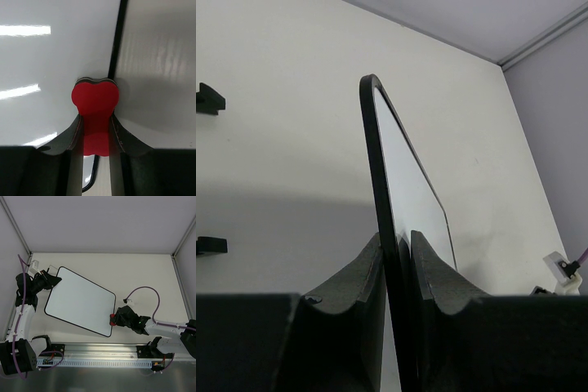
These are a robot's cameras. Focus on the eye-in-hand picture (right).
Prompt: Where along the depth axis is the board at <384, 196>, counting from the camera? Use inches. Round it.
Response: 5 inches

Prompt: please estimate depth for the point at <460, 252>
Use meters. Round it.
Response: 0.53 meters

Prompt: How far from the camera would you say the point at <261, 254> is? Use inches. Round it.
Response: 13 inches

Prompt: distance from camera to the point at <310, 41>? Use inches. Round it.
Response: 18 inches

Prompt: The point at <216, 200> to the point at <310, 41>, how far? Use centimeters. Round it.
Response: 28 centimeters

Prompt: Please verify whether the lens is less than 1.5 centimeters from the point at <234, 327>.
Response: nope

